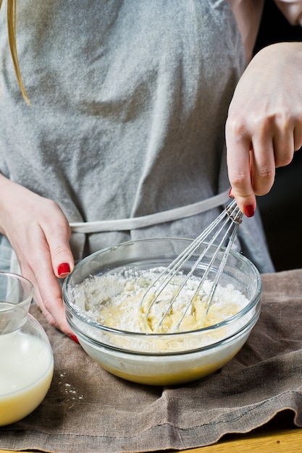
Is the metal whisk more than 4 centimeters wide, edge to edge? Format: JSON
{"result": true}
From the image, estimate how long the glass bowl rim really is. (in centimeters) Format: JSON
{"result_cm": 20.0}
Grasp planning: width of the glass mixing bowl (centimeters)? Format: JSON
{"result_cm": 18.9}
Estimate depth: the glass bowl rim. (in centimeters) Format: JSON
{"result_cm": 78.1}
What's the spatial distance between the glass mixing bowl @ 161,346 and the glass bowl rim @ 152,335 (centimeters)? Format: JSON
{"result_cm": 2.1}
